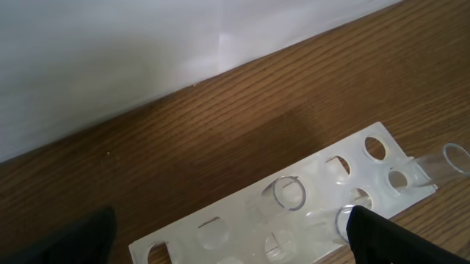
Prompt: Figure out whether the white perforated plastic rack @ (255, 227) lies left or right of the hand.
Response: Right.

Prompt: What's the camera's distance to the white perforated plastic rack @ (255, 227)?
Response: 14.1 cm.

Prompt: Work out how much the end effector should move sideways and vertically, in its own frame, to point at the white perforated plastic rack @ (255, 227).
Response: 1.4 cm to the right and 3.9 cm down.

